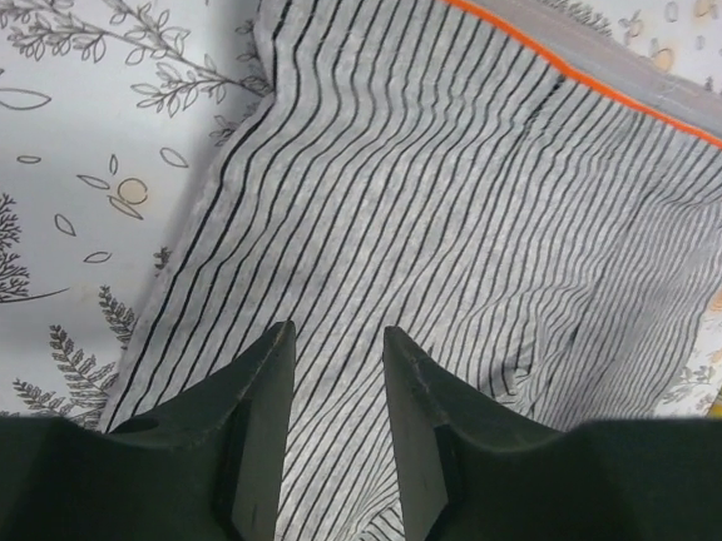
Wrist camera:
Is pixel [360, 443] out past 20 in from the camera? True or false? false
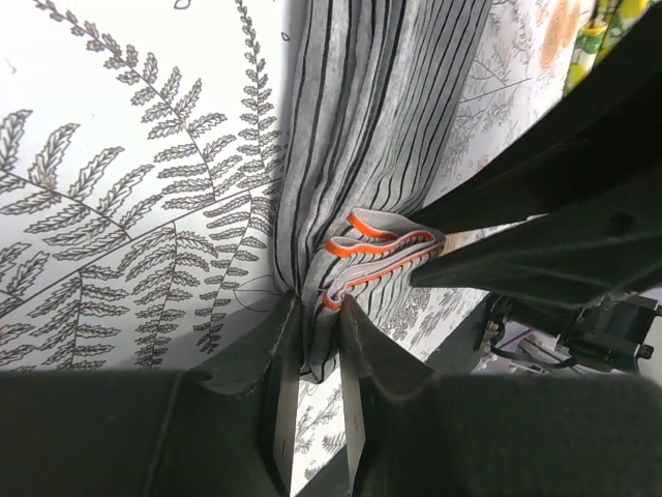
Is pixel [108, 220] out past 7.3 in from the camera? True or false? false
